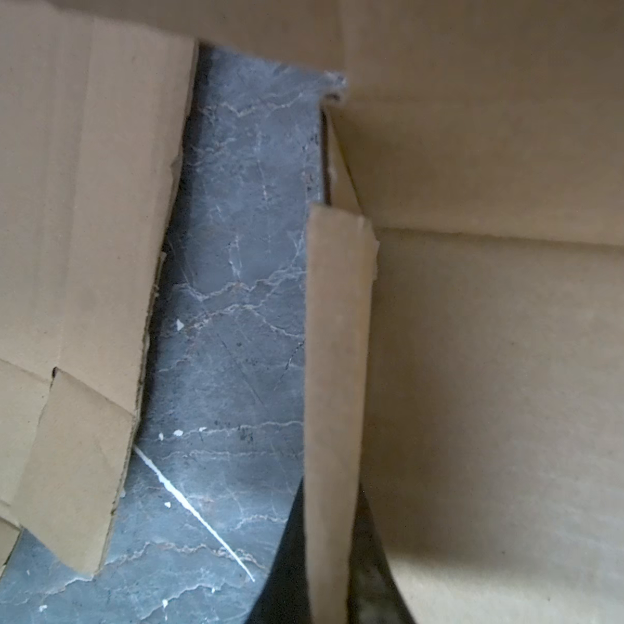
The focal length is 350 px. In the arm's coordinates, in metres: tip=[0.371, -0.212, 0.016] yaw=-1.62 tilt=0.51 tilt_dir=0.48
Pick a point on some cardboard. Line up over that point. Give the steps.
Cardboard: at (10, 111)
Spot straight below the gripper: (335, 480)
Offset right in the picture ≈ -0.122 m
Offset up in the picture ≈ 0.113 m
Picture right, in the arm's axes = (cos(yaw), sin(yaw)) = (cos(-1.62), sin(-1.62)) = (-0.049, -0.999)
Picture up, in the arm's axes = (-sin(yaw), cos(yaw)) = (0.999, -0.049)
Move = offset right * picture right + offset up * picture up = -0.122 * (-0.049, -0.999) + 0.113 * (0.999, -0.049) = (0.119, 0.116) m
New position = tip + move = (0.371, -0.212) + (0.119, 0.116) = (0.490, -0.096) m
Length of the move = sqrt(0.119^2 + 0.116^2) = 0.166 m
Already lined up (within 0.02 m)? 0.166 >= 0.02, so no
